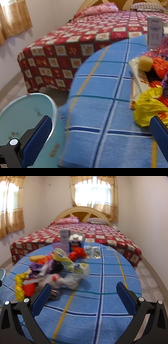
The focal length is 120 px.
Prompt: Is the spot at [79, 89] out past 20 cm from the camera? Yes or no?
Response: yes

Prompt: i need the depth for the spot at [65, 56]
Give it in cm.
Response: 82.6 cm

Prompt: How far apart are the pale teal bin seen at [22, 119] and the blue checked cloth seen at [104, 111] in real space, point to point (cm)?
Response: 29.2 cm

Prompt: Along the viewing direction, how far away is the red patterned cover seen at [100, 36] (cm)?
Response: 67.4 cm

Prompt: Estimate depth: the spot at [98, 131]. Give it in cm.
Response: 18.0 cm

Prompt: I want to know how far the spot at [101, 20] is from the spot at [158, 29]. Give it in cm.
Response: 104.2 cm

